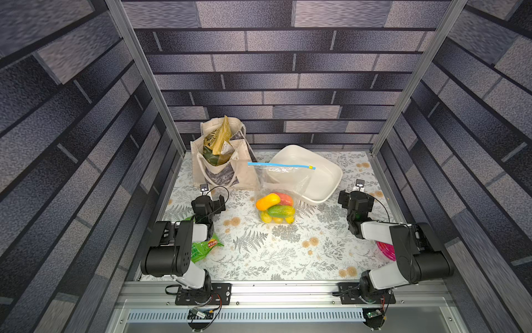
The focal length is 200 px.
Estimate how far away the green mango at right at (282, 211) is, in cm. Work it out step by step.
Endpoints: (268, 211), (295, 211)
Real span ≈ 11.9 cm
Span in the image = 295 - 268 = 27 px
Depth = focal length × real span / span in the image = 200 × 11.9 / 27 = 88.1 cm
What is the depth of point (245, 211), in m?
0.984
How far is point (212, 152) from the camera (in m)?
0.897
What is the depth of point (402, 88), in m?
0.970
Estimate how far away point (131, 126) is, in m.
0.811
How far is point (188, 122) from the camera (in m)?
1.110
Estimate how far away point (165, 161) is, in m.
1.077
